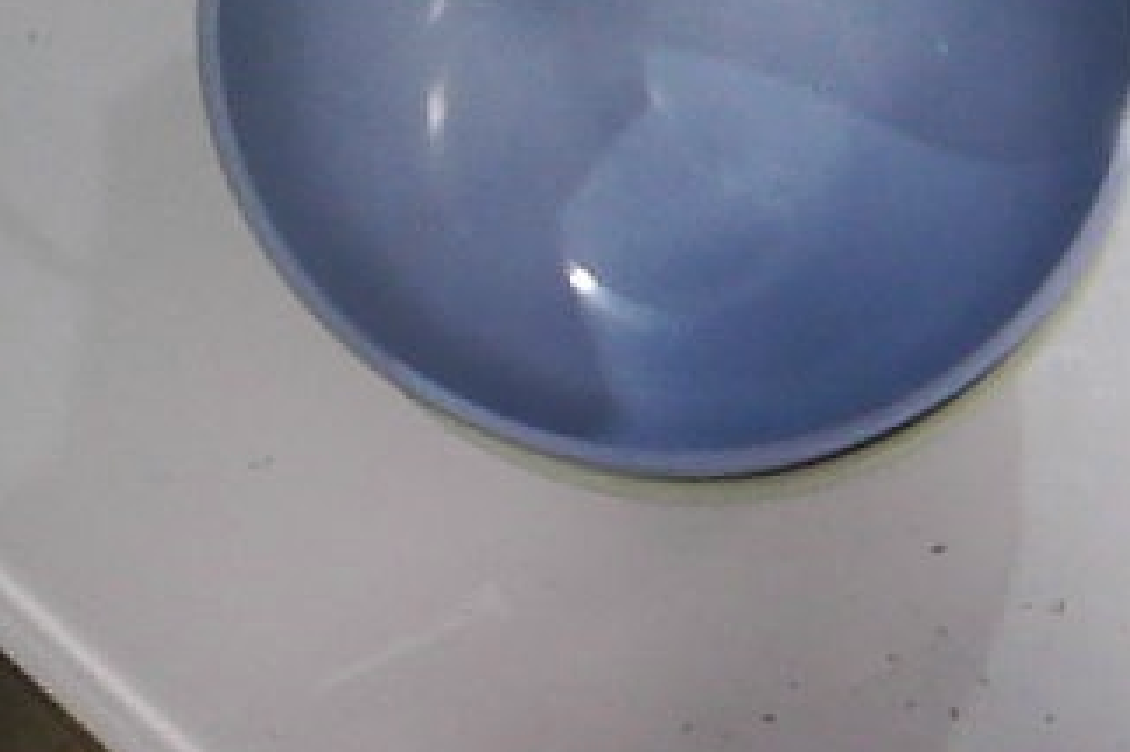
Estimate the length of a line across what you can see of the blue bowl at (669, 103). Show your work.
Physical size ≈ 13.5 cm
Edge pixels: (208, 101), (1128, 101)
Apparent size = 1128 - 208 = 920 px
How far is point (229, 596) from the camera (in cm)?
30.3
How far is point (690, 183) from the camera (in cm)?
31.6
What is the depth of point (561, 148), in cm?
31.4
